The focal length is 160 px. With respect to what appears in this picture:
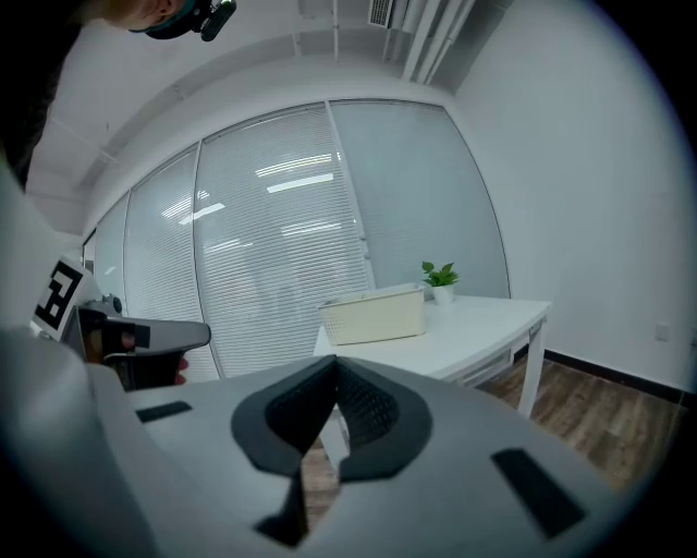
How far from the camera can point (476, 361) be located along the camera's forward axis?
0.282m

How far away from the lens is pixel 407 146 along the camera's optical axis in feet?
3.098

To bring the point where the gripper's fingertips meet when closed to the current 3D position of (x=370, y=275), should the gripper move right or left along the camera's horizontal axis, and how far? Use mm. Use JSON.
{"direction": "right", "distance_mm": 152}

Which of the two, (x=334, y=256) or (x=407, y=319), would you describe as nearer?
(x=407, y=319)

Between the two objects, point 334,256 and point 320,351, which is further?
point 334,256

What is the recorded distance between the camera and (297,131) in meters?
0.926

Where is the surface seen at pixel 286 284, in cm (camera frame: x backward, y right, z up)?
(-89.7, -32.3, -4.0)

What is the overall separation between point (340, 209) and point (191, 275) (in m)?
1.069

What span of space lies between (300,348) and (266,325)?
0.778 ft

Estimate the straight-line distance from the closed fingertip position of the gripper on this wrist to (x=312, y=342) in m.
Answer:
0.862

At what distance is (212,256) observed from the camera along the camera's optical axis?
2.902 ft

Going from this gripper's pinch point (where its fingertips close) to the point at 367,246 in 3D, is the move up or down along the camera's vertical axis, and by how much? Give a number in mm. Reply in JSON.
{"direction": "up", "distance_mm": 224}

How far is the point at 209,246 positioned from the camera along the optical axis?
34.84 inches

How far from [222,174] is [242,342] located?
116.0cm

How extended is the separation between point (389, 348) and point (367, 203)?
2.645 ft

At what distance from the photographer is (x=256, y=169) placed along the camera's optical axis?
910 millimetres

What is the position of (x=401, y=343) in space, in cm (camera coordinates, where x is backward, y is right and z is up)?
(-44.3, 16.5, -19.1)

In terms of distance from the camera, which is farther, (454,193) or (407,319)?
(454,193)

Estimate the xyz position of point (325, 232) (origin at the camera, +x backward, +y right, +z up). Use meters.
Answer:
(-0.914, -0.109, 0.257)

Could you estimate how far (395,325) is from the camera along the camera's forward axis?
0.477 meters

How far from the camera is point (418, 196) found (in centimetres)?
93.4

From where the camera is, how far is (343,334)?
520mm

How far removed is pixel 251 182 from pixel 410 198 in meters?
1.031

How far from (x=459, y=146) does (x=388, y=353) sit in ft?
5.276

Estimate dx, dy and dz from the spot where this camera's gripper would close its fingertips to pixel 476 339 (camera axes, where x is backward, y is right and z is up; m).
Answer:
(-0.228, 0.340, -0.103)
